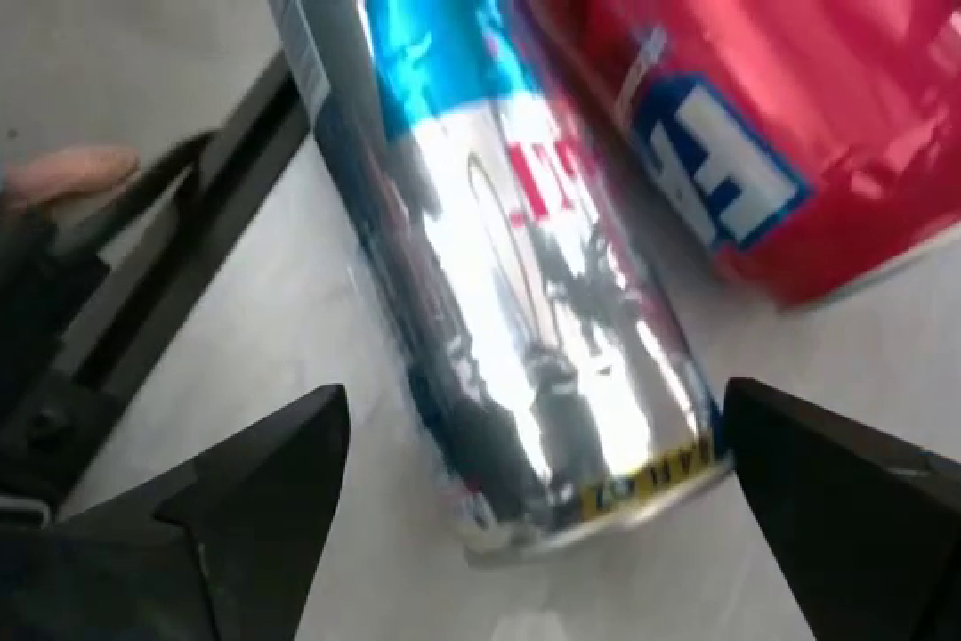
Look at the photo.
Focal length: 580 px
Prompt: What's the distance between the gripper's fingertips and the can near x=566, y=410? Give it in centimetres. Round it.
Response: Approximately 2cm

